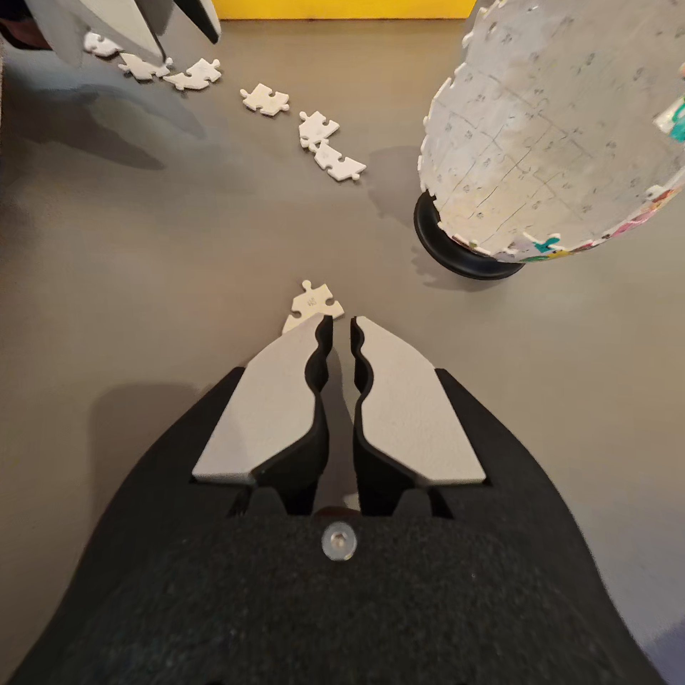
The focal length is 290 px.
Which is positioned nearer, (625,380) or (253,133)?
(625,380)

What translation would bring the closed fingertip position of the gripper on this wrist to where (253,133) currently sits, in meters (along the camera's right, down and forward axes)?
(-0.069, -0.151, 0.079)

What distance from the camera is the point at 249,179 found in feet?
0.679

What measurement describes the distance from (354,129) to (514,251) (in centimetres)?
17.3

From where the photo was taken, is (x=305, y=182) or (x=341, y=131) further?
(x=341, y=131)

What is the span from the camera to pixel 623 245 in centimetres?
22.7

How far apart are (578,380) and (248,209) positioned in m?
0.246

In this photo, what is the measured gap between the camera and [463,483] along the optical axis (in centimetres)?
6.2

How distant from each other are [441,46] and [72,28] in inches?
12.27

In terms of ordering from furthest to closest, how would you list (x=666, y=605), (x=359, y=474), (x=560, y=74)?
1. (x=560, y=74)
2. (x=666, y=605)
3. (x=359, y=474)

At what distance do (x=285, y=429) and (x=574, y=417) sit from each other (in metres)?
0.189

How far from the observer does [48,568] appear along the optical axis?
0.125m

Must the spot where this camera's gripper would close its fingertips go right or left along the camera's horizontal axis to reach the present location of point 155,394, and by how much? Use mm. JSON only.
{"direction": "left", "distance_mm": 99}

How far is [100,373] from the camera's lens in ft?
0.503

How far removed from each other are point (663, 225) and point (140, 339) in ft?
1.313

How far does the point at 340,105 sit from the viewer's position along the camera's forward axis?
24.4 centimetres

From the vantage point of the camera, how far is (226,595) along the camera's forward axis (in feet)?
0.140

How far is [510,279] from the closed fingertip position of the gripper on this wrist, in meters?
0.139

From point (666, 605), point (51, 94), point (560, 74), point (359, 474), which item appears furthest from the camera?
point (51, 94)

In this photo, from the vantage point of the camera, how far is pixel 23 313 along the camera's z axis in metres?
0.159

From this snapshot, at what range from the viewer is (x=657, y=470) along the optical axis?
17.0 cm

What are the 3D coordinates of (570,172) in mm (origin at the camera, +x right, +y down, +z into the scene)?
(152, -114, 192)

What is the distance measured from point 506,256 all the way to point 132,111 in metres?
0.283

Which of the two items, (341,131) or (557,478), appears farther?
(341,131)

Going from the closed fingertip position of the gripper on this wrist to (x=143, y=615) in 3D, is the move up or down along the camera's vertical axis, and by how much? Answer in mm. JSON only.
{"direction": "down", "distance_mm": 49}

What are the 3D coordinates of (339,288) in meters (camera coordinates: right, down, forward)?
(-0.002, -0.035, 0.187)

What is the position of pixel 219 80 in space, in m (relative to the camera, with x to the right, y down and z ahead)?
(-0.101, -0.216, 0.236)
